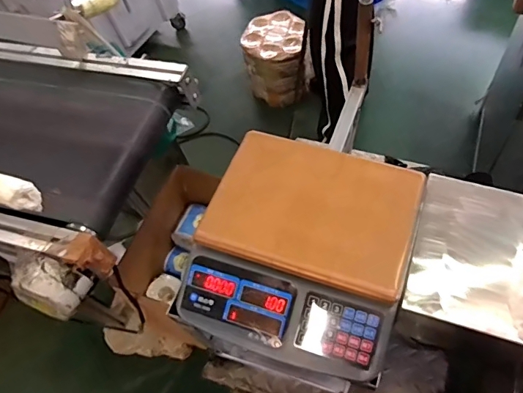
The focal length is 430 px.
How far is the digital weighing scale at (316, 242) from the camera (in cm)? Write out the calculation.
Edge pixels: (326, 146), (273, 362)
True size ≈ 33.6 cm
Apparent size = √((326 - 273)² + (362 - 146)²) = 222 px
Distance = focal length · true size / apparent size = 430 · 33.6 / 222 = 65.1 cm
